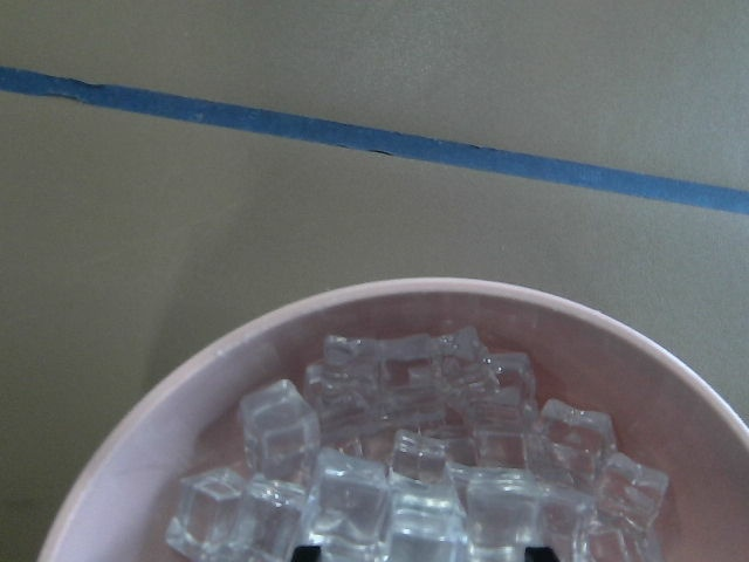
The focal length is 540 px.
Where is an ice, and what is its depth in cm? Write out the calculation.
Pixel: (279, 422)
Opposite edges: (275, 383), (287, 479)
Apparent span = sqrt((287 - 275)**2 + (479 - 383)**2) = 97 px
Actual span ~ 3.2 cm
Depth = focal length * actual span / apparent span = 540 * 3.2 / 97 = 17.8 cm
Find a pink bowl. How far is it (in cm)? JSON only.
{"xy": [593, 363], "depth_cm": 16.1}
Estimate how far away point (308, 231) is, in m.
0.229
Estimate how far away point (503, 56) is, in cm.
23.4
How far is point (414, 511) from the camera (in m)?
0.163
